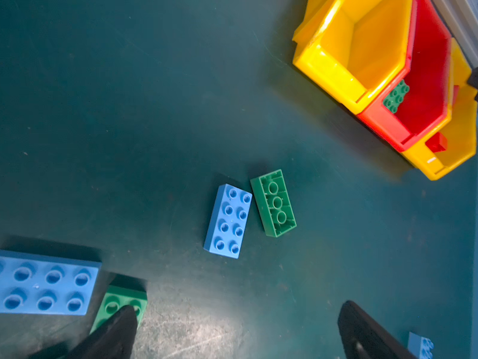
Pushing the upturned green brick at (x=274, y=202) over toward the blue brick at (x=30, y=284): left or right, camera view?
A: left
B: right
A
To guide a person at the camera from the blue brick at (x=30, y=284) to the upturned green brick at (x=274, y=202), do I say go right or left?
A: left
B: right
B
